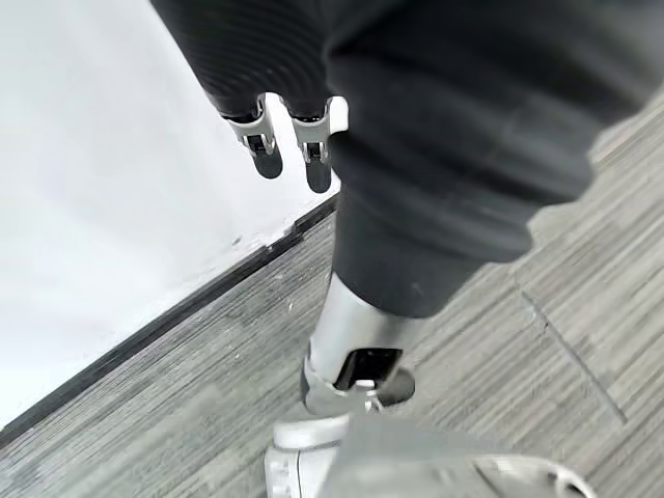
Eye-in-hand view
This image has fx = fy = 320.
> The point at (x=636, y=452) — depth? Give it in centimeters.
Roughly 56.2 centimeters from the viewpoint.
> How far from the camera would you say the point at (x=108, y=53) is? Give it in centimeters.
Roughly 16.2 centimeters from the viewpoint.
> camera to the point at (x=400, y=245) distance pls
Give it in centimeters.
Close to 6.0 centimeters.
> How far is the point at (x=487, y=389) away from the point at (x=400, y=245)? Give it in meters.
Straight line: 0.591 meters.
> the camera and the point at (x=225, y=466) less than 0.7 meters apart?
yes
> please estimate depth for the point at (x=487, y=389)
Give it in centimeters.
Its depth is about 55.6 centimeters.
